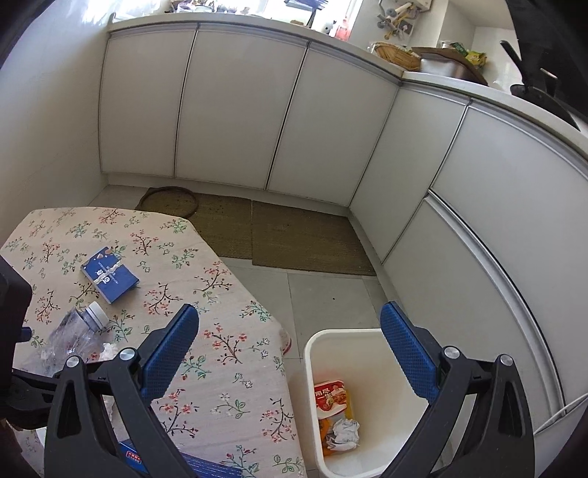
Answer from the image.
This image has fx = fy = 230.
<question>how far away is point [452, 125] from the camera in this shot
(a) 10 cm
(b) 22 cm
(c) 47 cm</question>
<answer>c</answer>
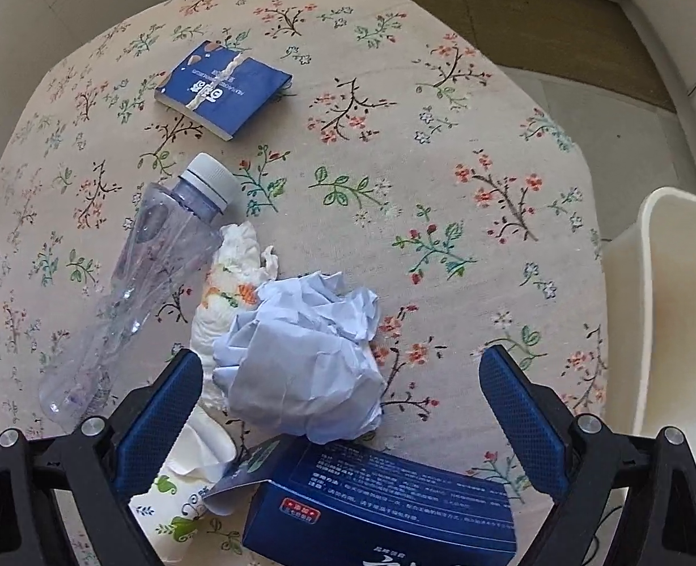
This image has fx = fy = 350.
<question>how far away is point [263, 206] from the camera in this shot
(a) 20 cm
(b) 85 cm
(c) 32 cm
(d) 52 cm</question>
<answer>a</answer>
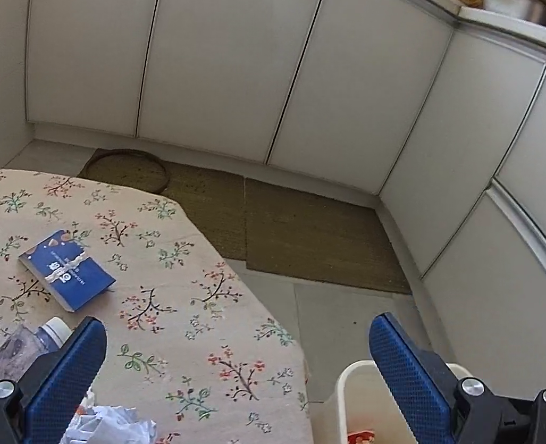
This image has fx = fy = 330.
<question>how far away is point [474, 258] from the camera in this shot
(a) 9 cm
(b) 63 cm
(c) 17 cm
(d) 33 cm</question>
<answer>b</answer>
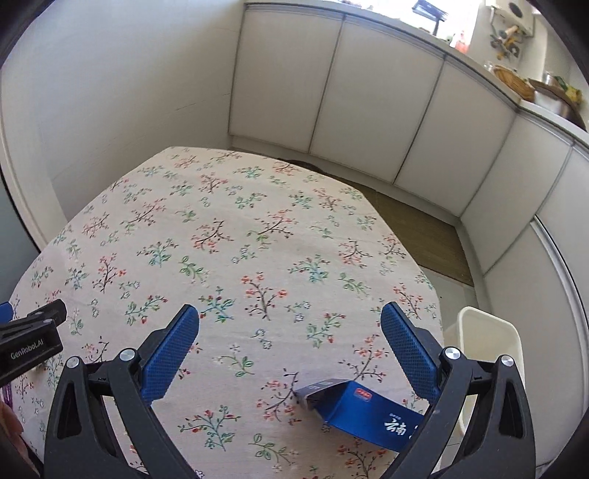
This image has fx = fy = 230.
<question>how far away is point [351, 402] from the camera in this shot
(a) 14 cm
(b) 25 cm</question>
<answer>a</answer>
